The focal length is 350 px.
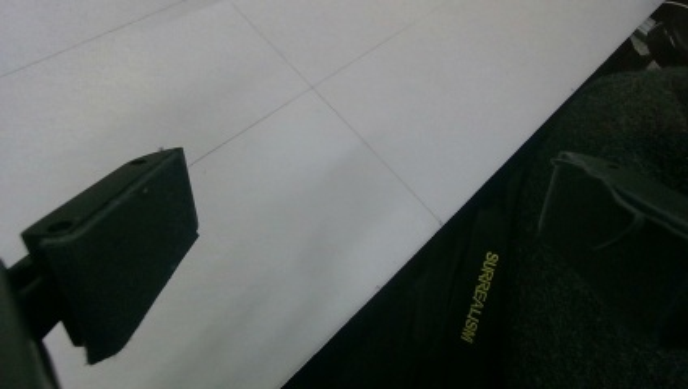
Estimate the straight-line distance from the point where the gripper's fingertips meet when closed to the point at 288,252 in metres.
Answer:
0.07

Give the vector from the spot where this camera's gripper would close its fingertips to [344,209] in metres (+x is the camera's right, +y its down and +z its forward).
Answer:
(-0.004, 0.012, 0.073)

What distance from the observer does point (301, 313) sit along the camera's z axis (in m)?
0.16

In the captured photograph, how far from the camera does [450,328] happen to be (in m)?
0.17

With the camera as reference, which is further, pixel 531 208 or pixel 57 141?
pixel 531 208

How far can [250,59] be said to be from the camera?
20.3 centimetres

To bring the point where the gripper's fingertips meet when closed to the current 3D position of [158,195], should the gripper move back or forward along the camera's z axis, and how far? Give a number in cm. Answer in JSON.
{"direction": "back", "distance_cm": 3.5}

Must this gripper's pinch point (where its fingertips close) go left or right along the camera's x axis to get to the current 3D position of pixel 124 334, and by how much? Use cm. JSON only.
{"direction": "left", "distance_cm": 4.6}

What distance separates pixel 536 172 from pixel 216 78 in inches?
7.62

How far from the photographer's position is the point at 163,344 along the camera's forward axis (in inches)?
5.66

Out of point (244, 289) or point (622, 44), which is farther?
point (622, 44)

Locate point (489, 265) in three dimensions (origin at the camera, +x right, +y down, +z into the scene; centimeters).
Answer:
(7.7, 3.7, 18.7)

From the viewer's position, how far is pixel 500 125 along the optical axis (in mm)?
223

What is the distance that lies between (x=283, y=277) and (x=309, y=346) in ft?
0.10

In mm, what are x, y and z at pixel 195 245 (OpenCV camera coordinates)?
(-67, 23, 159)

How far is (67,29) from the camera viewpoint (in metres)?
0.19

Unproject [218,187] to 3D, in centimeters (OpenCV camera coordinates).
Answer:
(-6.2, -0.4, 17.2)

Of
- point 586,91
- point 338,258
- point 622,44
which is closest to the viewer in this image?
point 338,258

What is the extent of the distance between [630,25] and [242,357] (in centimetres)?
37.8

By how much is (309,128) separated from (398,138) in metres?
0.05

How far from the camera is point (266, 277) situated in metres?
0.16

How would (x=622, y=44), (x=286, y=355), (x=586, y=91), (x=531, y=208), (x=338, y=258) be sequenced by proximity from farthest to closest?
(x=622, y=44) > (x=586, y=91) > (x=531, y=208) > (x=338, y=258) > (x=286, y=355)

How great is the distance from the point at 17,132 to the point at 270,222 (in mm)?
124

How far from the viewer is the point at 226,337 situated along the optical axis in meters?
0.15

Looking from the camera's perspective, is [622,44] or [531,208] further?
[622,44]

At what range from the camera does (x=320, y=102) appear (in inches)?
7.94

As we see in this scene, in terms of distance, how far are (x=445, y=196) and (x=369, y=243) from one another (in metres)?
0.05
